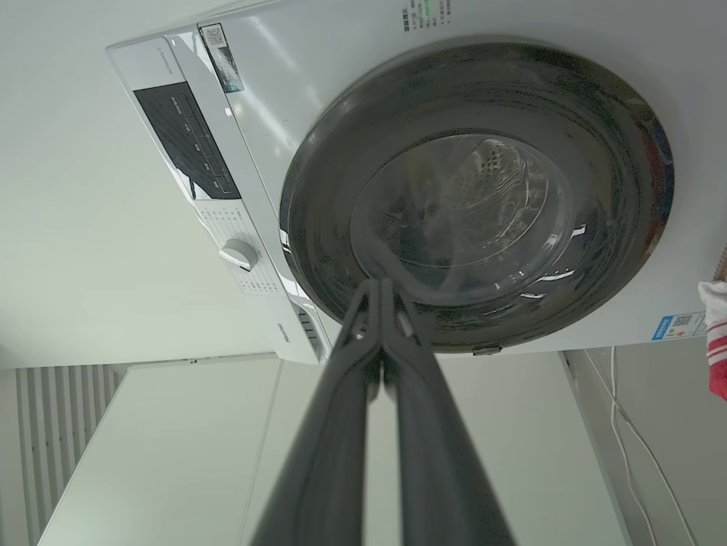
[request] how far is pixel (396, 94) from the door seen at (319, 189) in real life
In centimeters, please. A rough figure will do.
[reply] around 14 centimeters
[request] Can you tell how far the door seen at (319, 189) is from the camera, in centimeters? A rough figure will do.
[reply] around 44 centimeters
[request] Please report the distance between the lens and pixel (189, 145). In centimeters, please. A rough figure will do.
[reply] around 47 centimeters
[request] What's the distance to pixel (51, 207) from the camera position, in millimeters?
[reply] around 1252 millimeters
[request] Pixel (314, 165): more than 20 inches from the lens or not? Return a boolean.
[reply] false
